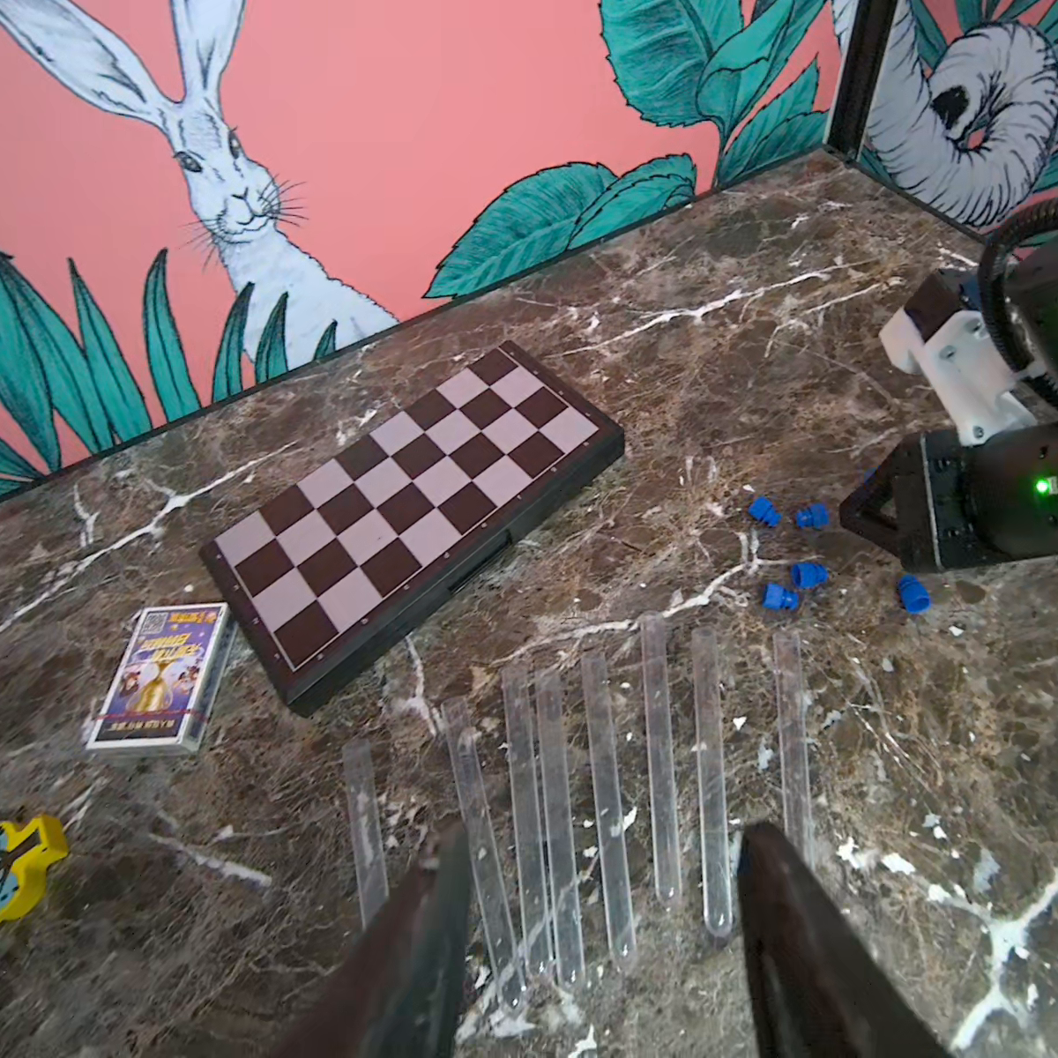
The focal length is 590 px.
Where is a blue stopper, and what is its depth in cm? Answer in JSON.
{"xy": [912, 592], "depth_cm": 37.7}
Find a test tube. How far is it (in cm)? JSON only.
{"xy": [460, 733], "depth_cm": 35.9}
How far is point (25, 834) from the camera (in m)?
0.33
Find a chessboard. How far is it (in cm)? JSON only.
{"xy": [337, 567], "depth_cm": 39.8}
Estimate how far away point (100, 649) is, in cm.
41.2
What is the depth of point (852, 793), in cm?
32.7
